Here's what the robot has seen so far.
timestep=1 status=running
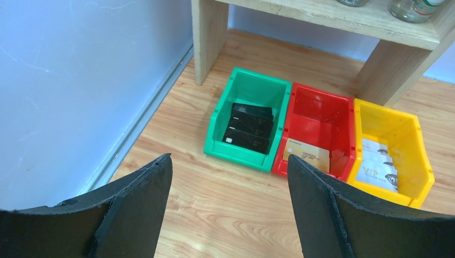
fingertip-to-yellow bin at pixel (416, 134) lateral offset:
Right 329 millimetres.
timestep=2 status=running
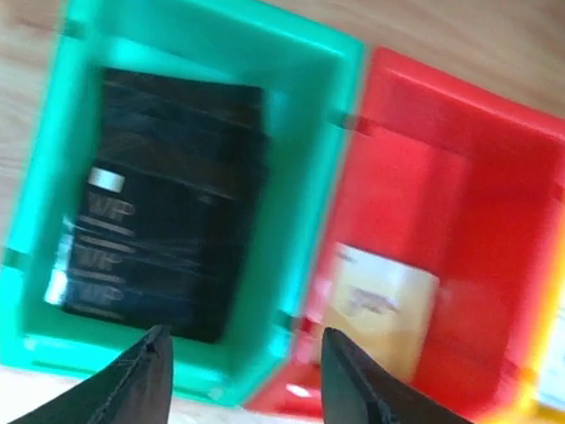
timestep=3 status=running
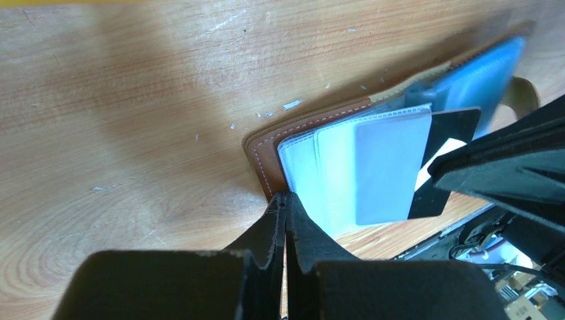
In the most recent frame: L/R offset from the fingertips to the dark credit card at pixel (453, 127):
Right 80 millimetres.
